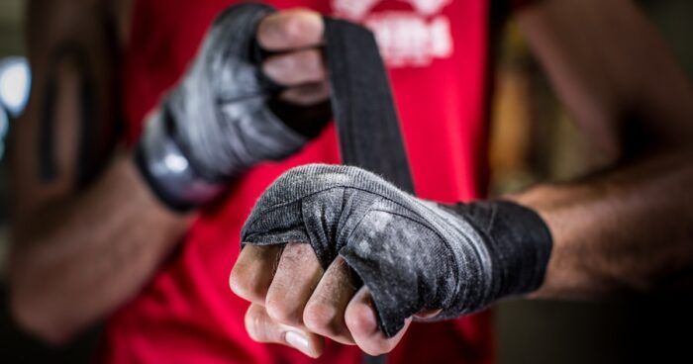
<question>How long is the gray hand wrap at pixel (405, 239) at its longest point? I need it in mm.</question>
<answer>165 millimeters.</answer>
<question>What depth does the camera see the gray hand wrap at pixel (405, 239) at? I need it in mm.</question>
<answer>383 millimeters.</answer>
